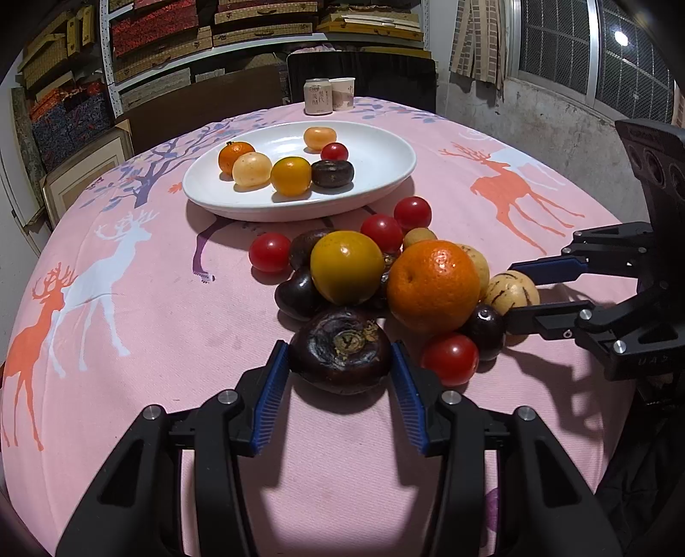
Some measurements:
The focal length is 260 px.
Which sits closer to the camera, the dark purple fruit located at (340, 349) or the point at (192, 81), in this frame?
The dark purple fruit located at (340, 349).
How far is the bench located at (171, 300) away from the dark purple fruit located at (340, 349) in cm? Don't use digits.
Fourteen centimetres.
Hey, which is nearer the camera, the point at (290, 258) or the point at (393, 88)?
The point at (290, 258).
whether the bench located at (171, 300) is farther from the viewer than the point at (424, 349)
Yes.
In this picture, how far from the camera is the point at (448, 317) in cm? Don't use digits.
Eleven centimetres.
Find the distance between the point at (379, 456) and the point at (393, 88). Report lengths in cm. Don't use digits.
One hundred seventy-five centimetres.
